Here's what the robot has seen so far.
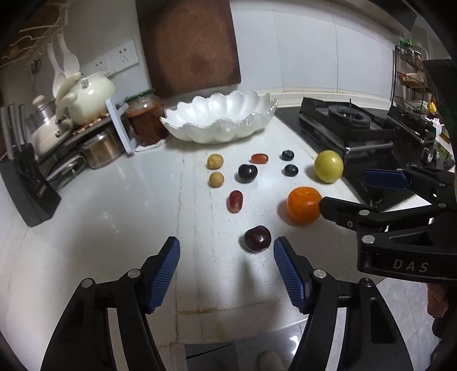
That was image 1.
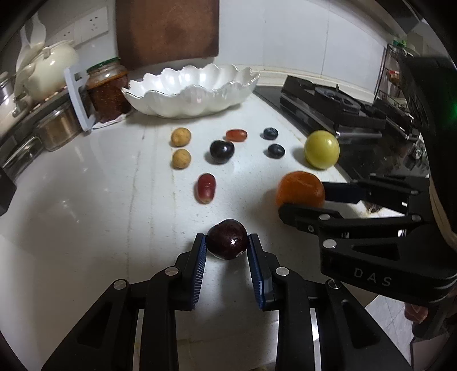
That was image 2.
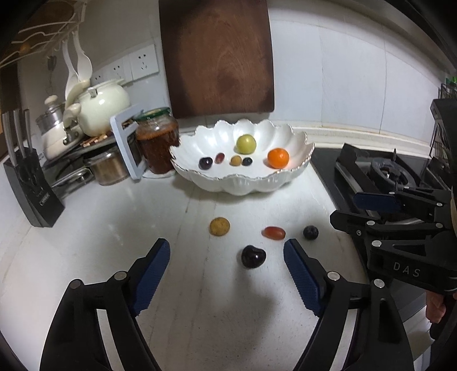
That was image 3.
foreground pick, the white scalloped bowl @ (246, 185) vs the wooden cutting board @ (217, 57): the white scalloped bowl
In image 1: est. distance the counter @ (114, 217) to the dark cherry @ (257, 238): 24 cm
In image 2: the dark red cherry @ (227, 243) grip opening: 3 cm
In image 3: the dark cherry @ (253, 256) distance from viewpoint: 19 cm
